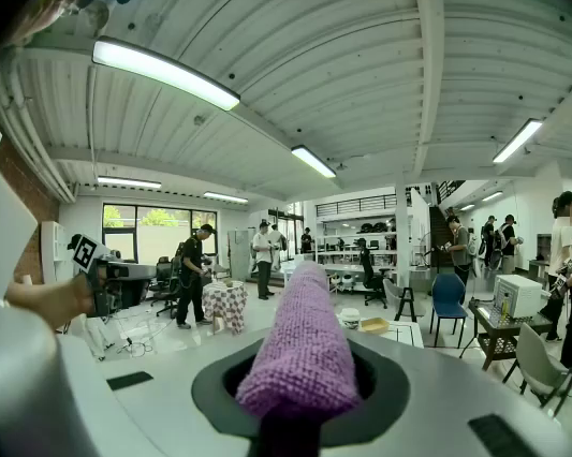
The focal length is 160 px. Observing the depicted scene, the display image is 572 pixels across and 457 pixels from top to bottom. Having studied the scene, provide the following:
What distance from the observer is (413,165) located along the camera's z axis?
3098mm

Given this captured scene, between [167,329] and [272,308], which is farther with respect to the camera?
[272,308]

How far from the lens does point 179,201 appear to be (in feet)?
15.54

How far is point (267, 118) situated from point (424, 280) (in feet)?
15.16

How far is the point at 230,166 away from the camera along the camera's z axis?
3.35 metres

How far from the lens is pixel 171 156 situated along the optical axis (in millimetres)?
2607

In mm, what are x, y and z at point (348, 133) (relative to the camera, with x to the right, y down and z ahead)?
(957, -1544, 2330)

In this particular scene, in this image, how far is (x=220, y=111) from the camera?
5.934 ft

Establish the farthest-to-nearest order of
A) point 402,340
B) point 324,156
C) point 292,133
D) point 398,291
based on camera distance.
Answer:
point 324,156 > point 292,133 > point 398,291 > point 402,340

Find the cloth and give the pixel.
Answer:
(301, 344)

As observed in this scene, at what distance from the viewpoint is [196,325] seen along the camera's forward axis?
2.43 m

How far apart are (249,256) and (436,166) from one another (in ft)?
21.58

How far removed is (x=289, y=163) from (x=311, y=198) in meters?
1.86

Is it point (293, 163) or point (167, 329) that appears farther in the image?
point (293, 163)

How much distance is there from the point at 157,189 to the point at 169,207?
34.96 inches

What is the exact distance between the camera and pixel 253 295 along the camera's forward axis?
4158 millimetres

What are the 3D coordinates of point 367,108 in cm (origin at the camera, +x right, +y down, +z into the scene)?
(102.0, -160.7, 175.7)

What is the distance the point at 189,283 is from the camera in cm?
231.3
